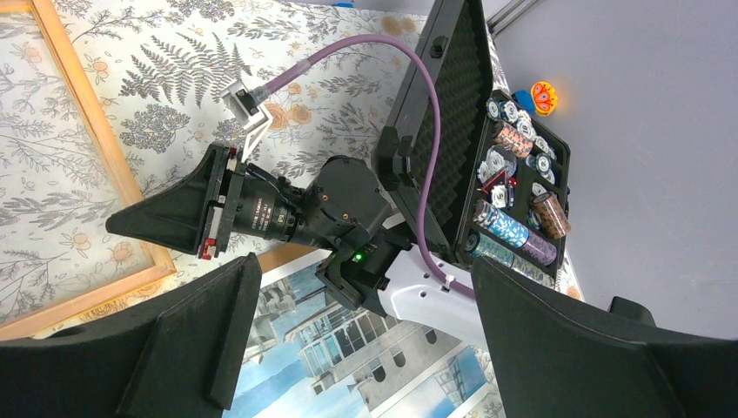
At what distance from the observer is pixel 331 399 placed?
445mm

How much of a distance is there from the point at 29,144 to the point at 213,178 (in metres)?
0.211

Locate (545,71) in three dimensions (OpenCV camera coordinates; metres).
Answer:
(0.356, -0.288, 0.758)

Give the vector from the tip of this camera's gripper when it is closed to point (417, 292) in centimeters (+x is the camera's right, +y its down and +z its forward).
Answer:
(4.5, 5.4, 19.4)

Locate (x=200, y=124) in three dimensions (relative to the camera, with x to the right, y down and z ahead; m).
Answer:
(-0.206, -0.106, 0.450)

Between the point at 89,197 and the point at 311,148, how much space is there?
25.7 centimetres

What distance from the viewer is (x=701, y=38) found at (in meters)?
0.557

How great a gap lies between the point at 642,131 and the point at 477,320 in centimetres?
55.3

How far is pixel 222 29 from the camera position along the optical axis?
0.492m

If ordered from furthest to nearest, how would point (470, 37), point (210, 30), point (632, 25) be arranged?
point (632, 25) > point (470, 37) > point (210, 30)

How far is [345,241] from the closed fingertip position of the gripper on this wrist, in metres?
0.197

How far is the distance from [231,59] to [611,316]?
1.706 ft

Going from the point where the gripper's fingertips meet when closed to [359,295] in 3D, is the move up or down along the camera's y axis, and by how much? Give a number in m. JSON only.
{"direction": "down", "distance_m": 0.062}

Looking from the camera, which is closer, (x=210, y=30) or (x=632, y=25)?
(x=210, y=30)

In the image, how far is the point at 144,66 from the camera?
1.427 ft

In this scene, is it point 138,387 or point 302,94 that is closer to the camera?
point 138,387

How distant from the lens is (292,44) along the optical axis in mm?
539

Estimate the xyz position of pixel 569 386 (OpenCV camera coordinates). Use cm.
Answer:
(4.2, 3.6, 7.7)

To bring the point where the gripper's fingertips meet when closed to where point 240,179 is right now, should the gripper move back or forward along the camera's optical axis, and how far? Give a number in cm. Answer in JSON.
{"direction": "forward", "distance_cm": 17.0}

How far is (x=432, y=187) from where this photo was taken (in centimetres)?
49.5

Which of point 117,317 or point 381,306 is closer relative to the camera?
point 117,317

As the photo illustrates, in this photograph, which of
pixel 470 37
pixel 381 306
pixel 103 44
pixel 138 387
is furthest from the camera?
pixel 470 37

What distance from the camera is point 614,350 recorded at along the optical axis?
63 mm

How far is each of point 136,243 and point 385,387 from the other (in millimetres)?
341

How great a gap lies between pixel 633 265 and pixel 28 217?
904 mm

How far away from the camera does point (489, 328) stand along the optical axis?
128mm

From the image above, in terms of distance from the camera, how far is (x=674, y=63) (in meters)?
0.588
